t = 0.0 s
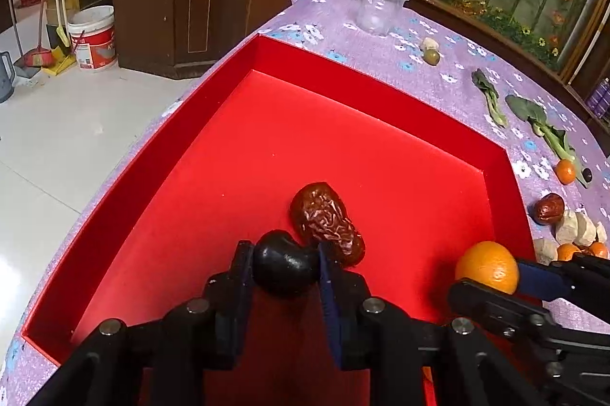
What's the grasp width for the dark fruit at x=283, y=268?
28mm

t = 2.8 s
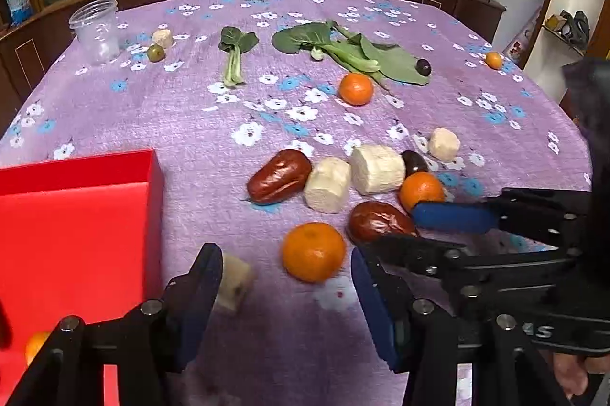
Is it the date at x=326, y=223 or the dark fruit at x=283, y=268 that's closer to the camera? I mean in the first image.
the dark fruit

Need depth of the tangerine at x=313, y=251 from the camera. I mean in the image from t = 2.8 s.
153mm

